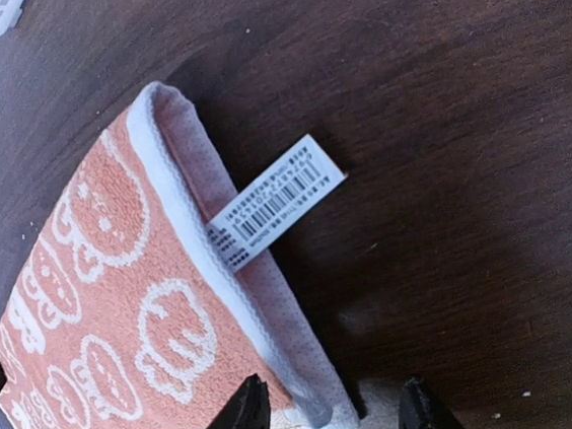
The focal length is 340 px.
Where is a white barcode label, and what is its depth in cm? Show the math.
Location: (303, 176)
Edge pixels: (218, 250), (326, 155)
Size in the image = √((326 − 218)² + (250 − 155)²) = 144 px
Physical size ≈ 3.9 cm
Depth = focal length × physical size ÷ size in the image = 340 × 3.9 ÷ 144 = 9.2 cm
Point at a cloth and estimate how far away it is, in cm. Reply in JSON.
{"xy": [130, 332], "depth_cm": 11.9}
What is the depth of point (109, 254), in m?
0.111
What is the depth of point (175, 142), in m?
0.093
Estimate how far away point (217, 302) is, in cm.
9.9
